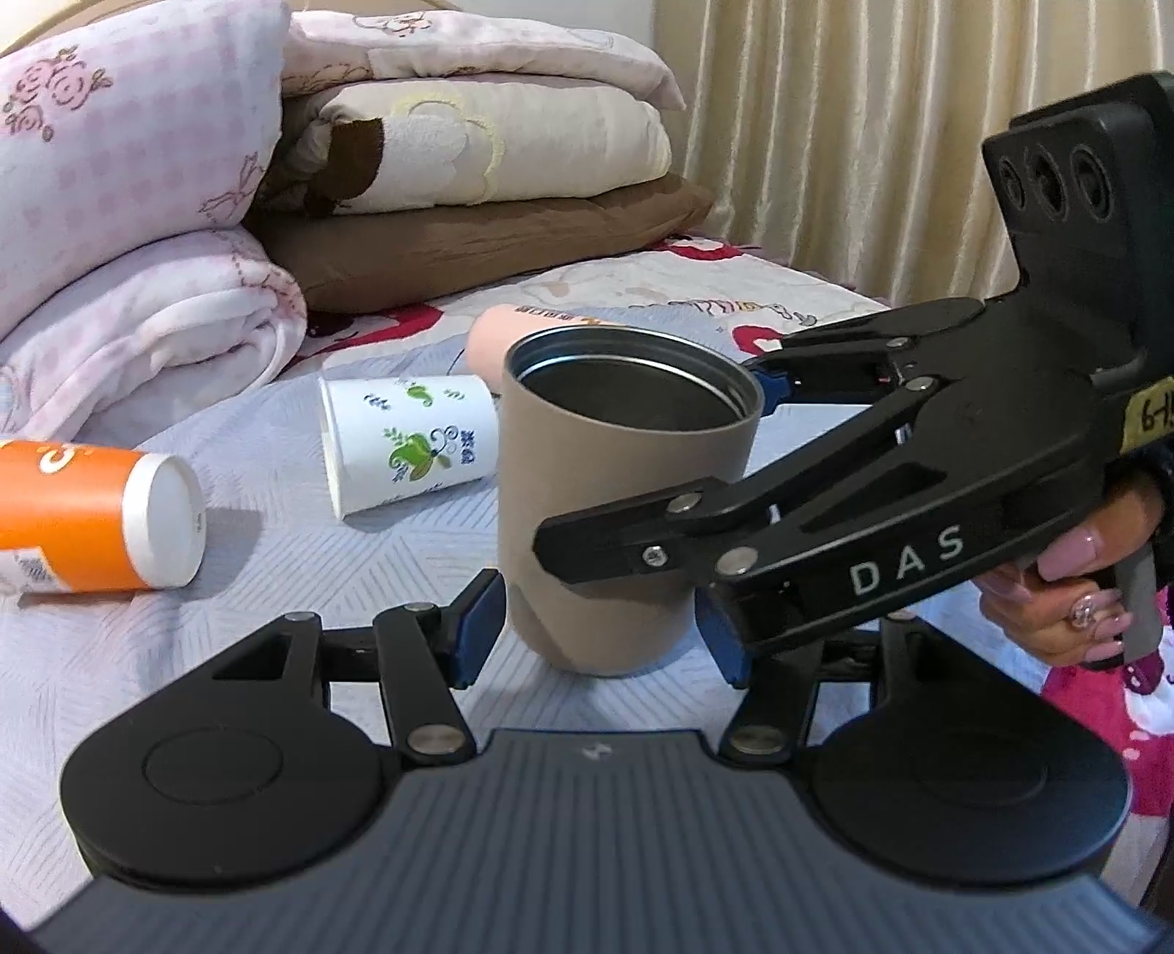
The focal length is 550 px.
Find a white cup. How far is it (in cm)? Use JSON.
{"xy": [397, 439], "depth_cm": 22.2}
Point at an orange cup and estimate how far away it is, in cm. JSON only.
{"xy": [124, 508], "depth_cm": 15.7}
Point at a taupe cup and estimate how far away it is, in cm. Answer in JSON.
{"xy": [596, 428], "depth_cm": 12.3}
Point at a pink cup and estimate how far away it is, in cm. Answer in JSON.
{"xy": [503, 326], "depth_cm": 31.9}
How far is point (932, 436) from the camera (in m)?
0.088
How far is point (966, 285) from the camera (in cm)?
76.5
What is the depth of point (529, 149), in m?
0.541
